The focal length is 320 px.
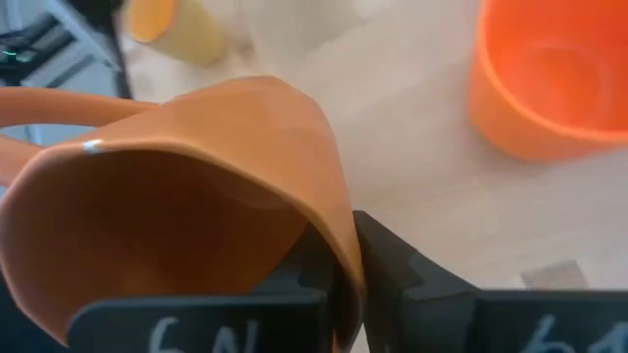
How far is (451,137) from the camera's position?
0.206 meters

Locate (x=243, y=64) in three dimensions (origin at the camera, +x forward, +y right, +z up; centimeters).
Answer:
(44.9, -9.9, 15.9)

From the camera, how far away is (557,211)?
0.600ft

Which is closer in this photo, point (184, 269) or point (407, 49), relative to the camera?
point (184, 269)

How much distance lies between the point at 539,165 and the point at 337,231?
172 millimetres

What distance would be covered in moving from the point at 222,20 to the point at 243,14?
0.123 ft

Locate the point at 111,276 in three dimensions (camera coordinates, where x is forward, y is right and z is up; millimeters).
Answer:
(109, -70, -34)

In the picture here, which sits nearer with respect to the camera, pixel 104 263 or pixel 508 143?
pixel 104 263

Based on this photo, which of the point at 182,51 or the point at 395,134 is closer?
the point at 395,134

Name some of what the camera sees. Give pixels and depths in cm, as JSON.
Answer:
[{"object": "brown-orange mug", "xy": [186, 226], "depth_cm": 13.6}]

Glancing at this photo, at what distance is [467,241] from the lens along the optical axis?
0.199 meters

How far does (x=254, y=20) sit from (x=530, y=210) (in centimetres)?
41.5

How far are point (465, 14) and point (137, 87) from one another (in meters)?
0.505

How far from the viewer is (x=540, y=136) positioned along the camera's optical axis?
0.127m

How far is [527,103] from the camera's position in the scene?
0.626ft

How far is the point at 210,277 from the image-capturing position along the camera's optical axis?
0.421 feet

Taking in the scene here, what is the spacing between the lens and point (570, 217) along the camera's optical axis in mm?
181

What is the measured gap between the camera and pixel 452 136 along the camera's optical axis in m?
0.206
